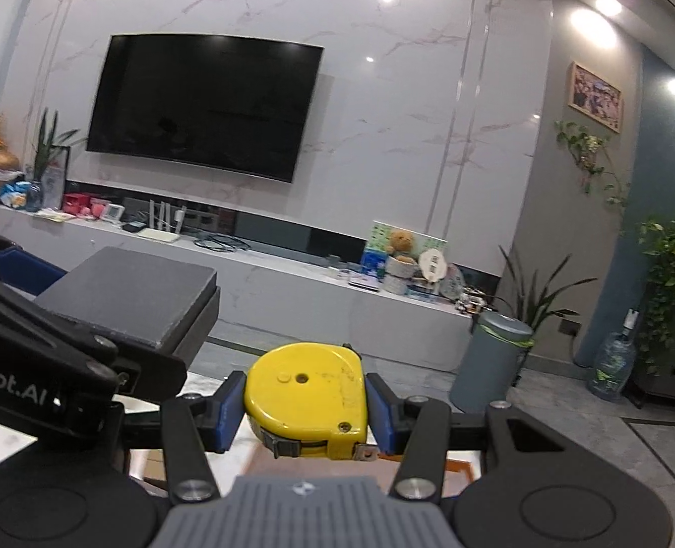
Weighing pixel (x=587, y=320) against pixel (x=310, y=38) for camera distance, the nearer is pixel (x=310, y=38).
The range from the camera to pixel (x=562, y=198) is 1.82 meters.
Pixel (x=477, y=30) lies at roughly 1.59 meters from the camera.
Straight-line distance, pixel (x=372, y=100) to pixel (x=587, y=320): 1.82 meters.
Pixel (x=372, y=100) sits 1.70 meters from the camera.
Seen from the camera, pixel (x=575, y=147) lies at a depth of 1.74 meters.
